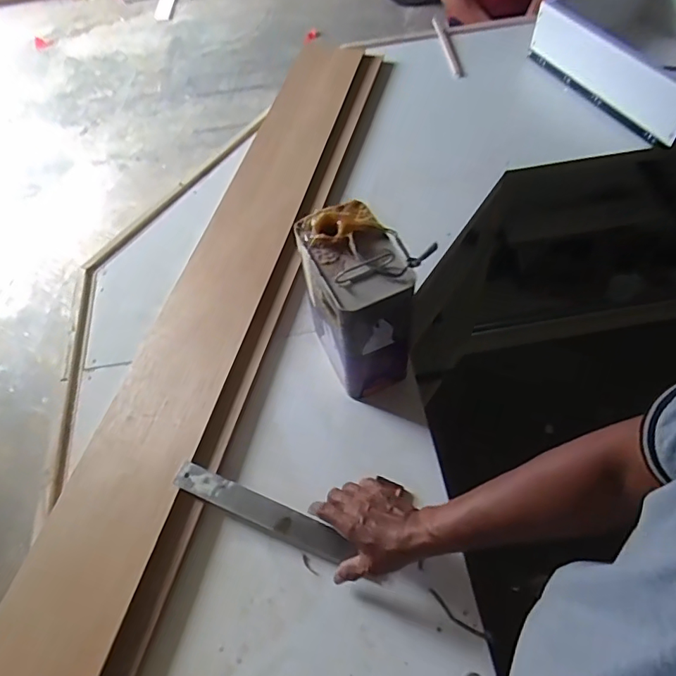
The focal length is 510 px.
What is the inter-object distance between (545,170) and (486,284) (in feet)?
1.50

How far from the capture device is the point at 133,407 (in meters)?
0.81

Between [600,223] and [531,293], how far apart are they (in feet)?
1.21

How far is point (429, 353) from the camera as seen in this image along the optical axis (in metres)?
1.65

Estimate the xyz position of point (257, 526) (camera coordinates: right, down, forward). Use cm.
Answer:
(-11.0, 25.7, 69.0)

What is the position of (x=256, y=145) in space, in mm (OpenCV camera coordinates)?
(-194, -458, 1204)

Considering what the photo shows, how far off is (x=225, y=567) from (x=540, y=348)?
144.4 centimetres

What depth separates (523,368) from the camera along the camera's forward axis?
6.076ft

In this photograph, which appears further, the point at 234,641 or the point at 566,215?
the point at 566,215

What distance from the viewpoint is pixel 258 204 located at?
1.12 meters

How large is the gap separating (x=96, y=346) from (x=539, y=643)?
806mm

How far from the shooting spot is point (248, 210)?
110.9 centimetres

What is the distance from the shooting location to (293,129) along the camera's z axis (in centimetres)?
124.3

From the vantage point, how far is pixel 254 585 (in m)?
0.67

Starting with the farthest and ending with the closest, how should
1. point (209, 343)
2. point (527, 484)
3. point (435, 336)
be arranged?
point (435, 336)
point (209, 343)
point (527, 484)

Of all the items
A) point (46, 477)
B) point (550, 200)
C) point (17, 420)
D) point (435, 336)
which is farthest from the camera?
point (17, 420)

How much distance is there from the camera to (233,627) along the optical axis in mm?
647

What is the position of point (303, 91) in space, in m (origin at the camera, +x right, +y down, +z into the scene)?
(-0.083, -0.601, 1.235)

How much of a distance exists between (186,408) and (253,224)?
466 mm

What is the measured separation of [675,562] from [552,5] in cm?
137.8

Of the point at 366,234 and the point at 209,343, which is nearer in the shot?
the point at 366,234

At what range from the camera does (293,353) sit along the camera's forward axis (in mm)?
852

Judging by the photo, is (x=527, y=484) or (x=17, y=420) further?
(x=17, y=420)
